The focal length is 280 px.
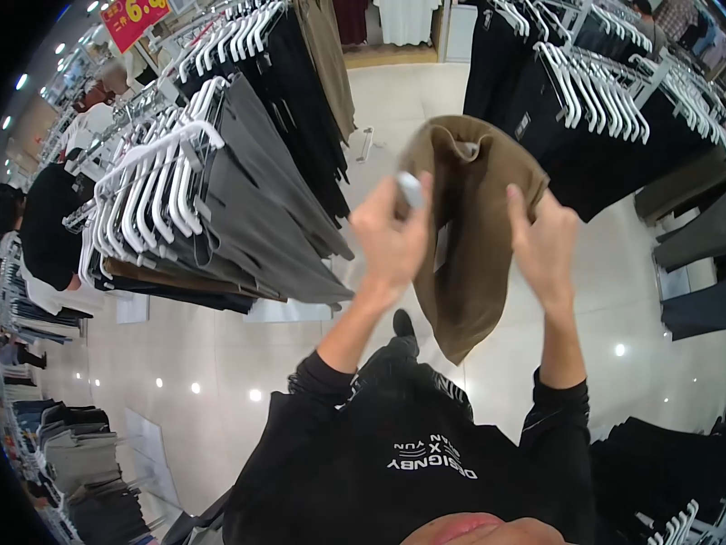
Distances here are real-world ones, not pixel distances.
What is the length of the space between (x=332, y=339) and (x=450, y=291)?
0.33m

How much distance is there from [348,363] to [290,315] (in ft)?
4.65

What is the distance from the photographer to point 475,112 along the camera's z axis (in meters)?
1.25

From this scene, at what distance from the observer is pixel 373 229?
26.8 centimetres

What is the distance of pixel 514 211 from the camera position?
0.25m

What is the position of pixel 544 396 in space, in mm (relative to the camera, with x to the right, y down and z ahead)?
(277, 194, 333)

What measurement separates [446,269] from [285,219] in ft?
1.51

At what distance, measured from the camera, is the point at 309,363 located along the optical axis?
39.0 cm

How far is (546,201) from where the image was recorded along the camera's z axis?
22.2 cm

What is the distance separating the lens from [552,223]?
0.695ft

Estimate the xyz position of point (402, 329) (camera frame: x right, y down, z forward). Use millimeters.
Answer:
(222, 329, 1567)

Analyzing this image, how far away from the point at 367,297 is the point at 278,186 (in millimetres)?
548

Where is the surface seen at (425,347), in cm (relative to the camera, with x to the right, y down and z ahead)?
(35.8, 43.4, 154.6)

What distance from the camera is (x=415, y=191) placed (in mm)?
235

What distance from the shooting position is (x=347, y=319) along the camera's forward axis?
1.121 feet

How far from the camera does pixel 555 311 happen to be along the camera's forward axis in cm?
24.0
